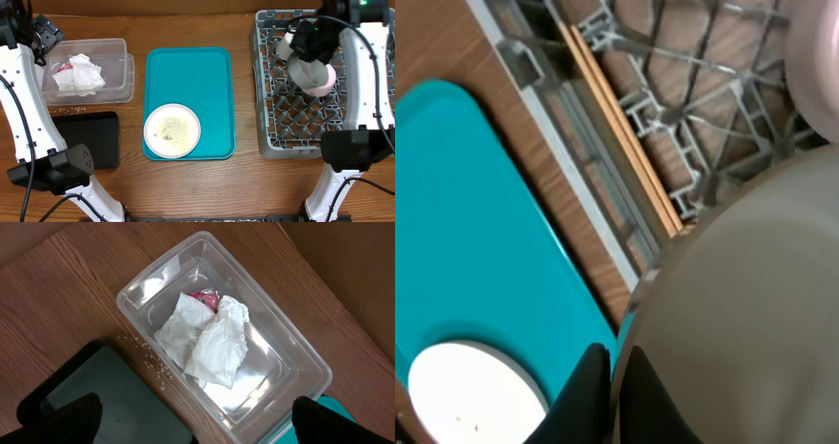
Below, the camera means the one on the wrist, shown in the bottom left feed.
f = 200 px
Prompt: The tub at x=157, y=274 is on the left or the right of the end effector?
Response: Aligning the TCP with the tub at x=157, y=274 requires a shift to the left.

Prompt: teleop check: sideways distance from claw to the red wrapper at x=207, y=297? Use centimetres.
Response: The left/right displacement of the red wrapper at x=207, y=297 relative to the tool tip is 1.6 centimeters right.

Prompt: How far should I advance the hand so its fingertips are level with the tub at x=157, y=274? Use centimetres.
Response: To be level with the tub at x=157, y=274, the gripper must still advance 26.0 centimeters.

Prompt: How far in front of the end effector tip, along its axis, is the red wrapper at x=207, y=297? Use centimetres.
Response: Measured along the approach axis, the fingertips are short of the red wrapper at x=207, y=297 by 30.8 centimeters.

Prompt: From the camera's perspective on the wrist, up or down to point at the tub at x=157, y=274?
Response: To aim directly at the tub at x=157, y=274, the end effector must shift, in its own camera frame, up.

